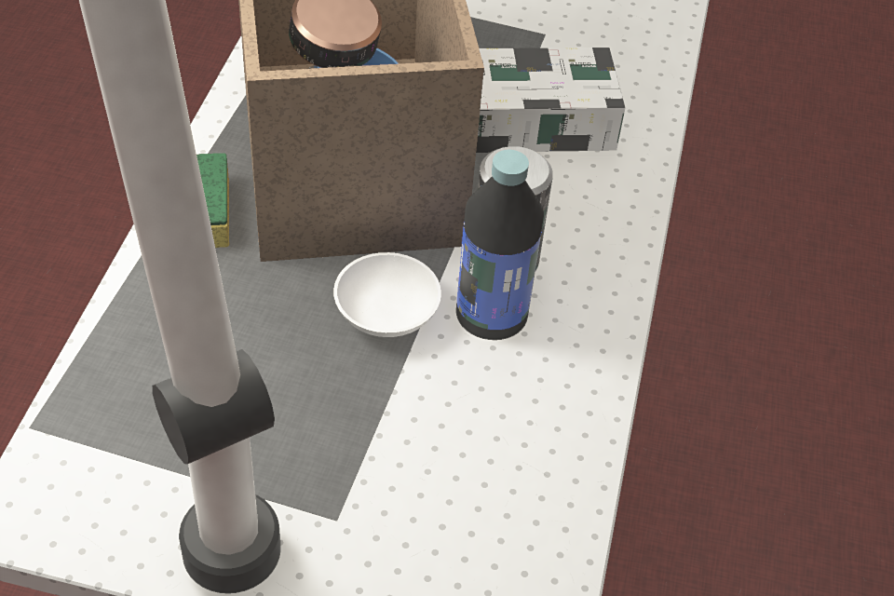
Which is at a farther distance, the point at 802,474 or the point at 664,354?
the point at 664,354

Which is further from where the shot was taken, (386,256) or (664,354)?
(664,354)

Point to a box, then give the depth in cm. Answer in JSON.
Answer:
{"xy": [549, 100], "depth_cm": 134.2}

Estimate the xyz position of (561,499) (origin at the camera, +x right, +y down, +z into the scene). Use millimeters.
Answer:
(95, 168, 1096)

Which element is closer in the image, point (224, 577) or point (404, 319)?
point (224, 577)

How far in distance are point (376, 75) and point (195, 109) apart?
4.788 ft

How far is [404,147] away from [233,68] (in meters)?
0.354

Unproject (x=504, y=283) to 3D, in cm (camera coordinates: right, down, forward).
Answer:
(5.0, -1.3, 114.8)

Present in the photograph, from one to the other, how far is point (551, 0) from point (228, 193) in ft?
1.624

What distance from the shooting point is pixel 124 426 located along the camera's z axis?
3.670 feet

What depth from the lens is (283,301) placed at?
122.2 centimetres

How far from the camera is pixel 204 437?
87.1 cm

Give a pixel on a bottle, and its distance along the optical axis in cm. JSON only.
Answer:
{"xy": [499, 250], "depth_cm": 111.7}

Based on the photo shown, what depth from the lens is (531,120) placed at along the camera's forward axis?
1.344 meters

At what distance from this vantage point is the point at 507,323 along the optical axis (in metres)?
1.191

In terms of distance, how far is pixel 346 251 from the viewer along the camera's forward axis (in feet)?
4.139

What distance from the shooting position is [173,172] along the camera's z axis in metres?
0.761

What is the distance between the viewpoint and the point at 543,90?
135.1cm

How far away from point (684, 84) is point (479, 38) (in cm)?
23.7
